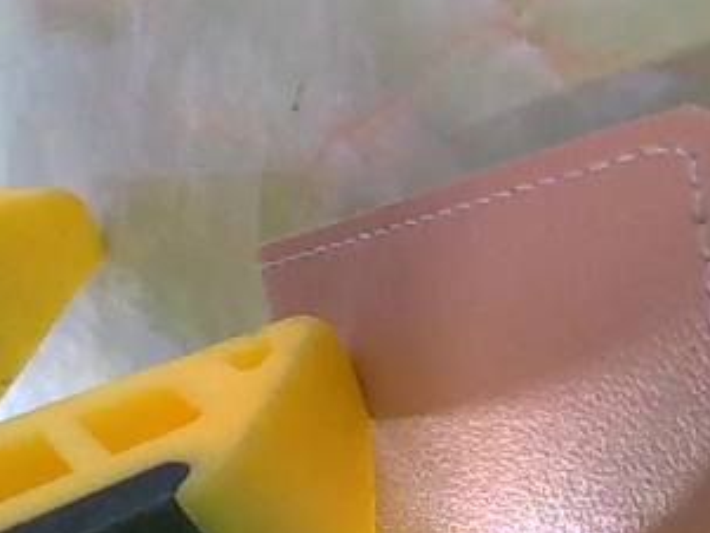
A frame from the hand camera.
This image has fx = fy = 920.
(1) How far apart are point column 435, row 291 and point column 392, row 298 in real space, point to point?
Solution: 0.8 centimetres
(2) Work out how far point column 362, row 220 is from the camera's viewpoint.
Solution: 10.9 centimetres
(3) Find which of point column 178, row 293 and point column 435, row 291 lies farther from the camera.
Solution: point column 178, row 293
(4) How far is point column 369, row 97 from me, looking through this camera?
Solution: 12.0 centimetres
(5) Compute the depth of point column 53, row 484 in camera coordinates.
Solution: 8.5 centimetres
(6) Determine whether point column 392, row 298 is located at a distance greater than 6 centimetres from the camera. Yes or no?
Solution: yes
